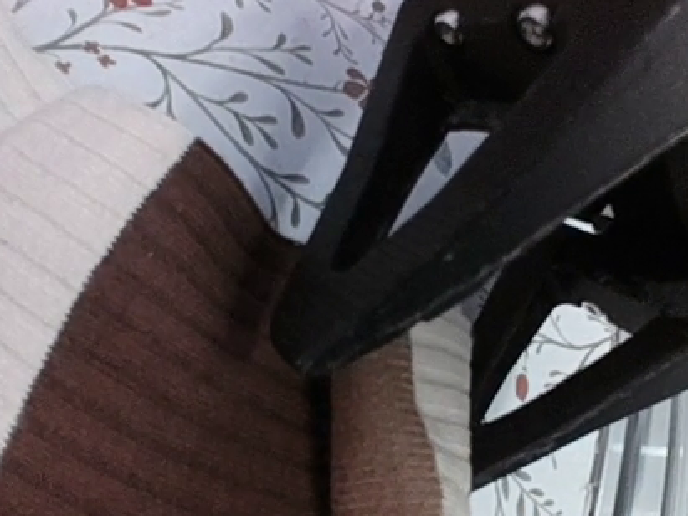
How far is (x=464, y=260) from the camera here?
7.3 centimetres

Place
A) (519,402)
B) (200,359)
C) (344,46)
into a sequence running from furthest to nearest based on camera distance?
(344,46), (519,402), (200,359)

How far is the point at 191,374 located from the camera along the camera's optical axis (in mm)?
91

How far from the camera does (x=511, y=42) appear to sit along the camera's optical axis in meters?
0.09

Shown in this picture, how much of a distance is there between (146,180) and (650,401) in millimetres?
107

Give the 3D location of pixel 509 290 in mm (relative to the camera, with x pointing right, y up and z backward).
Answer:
(39, -7, -130)

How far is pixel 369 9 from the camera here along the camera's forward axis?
0.607 ft

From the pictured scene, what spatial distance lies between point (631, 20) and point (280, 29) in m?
0.11

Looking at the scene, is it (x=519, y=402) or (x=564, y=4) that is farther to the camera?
(x=519, y=402)

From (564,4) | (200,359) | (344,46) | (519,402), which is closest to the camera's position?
(564,4)

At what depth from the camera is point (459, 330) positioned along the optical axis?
108 millimetres

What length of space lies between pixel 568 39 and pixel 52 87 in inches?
3.81

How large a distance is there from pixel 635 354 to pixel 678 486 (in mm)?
116

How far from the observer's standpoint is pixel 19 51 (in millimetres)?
104

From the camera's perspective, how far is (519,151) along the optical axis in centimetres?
7.0

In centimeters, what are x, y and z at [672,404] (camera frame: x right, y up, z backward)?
(12.9, -5.6, -19.3)

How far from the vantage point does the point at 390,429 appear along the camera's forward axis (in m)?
0.09

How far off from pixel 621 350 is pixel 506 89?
0.06 m

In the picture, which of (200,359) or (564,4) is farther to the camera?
(200,359)

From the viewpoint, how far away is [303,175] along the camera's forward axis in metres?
0.13

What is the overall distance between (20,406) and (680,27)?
105 millimetres

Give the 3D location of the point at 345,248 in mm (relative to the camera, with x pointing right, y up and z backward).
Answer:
(0, 1, -90)
